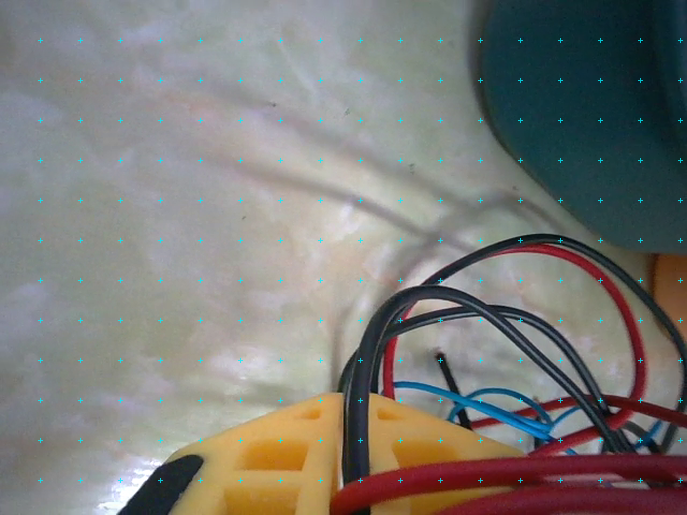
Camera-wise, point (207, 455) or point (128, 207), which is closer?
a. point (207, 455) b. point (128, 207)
a. point (207, 455)

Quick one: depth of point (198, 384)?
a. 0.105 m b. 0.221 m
a. 0.105 m

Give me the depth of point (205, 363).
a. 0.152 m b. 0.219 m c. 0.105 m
c. 0.105 m

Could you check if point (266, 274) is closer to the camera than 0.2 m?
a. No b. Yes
b. Yes

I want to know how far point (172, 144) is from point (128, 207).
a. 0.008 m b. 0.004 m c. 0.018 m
c. 0.018 m

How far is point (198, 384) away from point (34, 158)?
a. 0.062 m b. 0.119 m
a. 0.062 m

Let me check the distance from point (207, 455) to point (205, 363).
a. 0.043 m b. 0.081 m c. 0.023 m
a. 0.043 m

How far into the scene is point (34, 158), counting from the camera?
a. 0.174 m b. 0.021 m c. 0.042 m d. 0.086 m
d. 0.086 m

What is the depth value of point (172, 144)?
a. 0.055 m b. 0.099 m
b. 0.099 m

